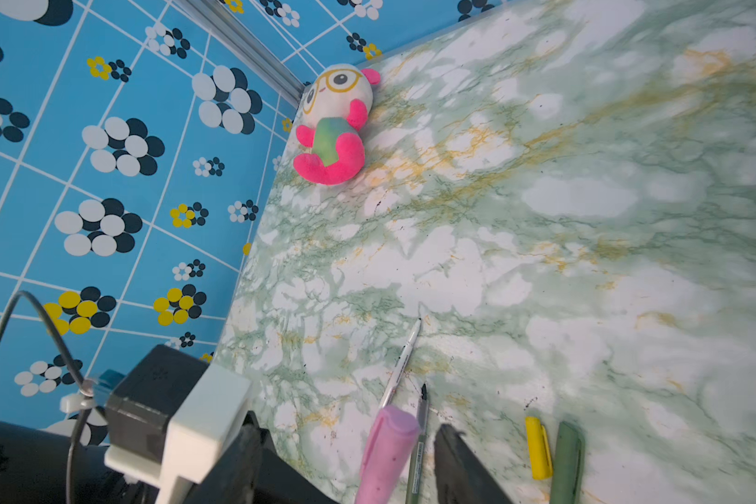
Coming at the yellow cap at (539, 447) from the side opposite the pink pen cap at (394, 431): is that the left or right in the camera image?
right
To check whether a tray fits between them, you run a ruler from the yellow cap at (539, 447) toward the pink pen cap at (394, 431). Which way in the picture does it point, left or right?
left
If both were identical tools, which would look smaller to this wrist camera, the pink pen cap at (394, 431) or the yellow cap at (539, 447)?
the yellow cap
